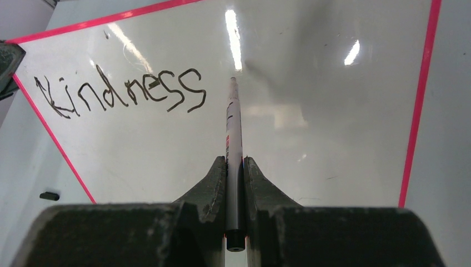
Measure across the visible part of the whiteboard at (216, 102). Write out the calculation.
True span ≈ 41.1 cm
Edge pixels: (30, 102), (414, 102)
Span in pixels = 414 − 30 = 384 px
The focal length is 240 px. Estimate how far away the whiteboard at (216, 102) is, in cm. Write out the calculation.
Distance from the camera = focal length × true span ÷ span in pixels = 240 × 41.1 ÷ 384 = 25.7 cm
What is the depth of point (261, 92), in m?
0.23
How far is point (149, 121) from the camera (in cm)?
26.6
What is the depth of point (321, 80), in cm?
21.0
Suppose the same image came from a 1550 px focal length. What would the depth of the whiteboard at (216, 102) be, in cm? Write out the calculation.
Distance from the camera = focal length × true span ÷ span in pixels = 1550 × 41.1 ÷ 384 = 165.9 cm
